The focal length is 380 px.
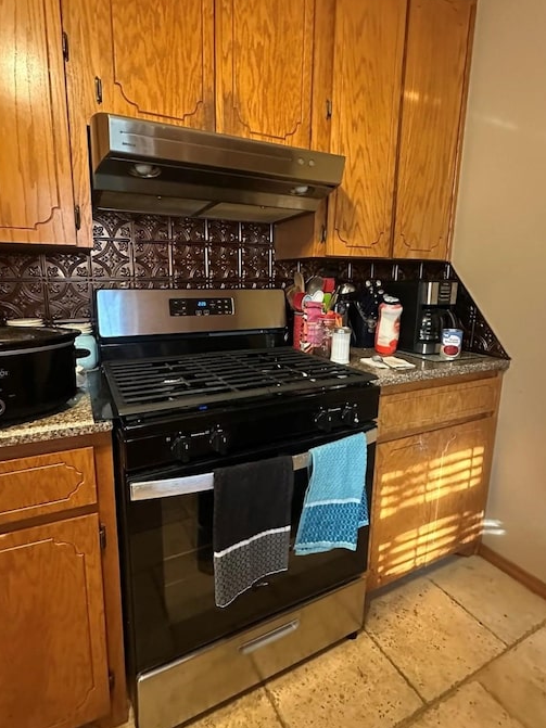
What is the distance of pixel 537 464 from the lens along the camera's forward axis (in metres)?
1.68

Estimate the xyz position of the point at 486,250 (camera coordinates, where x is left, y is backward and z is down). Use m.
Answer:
(-0.93, -1.73, -0.51)

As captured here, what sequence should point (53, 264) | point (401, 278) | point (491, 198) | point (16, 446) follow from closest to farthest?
point (16, 446), point (53, 264), point (491, 198), point (401, 278)

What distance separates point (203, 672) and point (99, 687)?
0.28 metres

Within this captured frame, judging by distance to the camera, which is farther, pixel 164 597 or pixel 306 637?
pixel 306 637

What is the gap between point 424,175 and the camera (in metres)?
1.69

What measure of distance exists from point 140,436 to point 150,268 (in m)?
0.83

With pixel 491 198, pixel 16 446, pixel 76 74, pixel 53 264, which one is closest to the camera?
pixel 16 446

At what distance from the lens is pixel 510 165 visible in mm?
1614

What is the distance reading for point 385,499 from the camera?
4.84ft

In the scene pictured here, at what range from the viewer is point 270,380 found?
1182 millimetres

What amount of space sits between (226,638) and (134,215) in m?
1.45

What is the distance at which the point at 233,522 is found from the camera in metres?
1.01

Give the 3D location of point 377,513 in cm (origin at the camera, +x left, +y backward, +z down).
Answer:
(-37, -146, 54)

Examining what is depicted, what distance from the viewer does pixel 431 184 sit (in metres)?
1.73

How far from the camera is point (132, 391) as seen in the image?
105 cm

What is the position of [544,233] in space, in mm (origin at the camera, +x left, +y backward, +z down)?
(-1046, -1539, -513)

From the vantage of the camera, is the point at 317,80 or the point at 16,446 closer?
the point at 16,446

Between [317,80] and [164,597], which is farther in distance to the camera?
[317,80]

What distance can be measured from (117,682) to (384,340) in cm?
145

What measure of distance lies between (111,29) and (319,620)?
191 centimetres

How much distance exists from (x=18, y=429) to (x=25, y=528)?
24 centimetres

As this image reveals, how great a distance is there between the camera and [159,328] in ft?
4.63
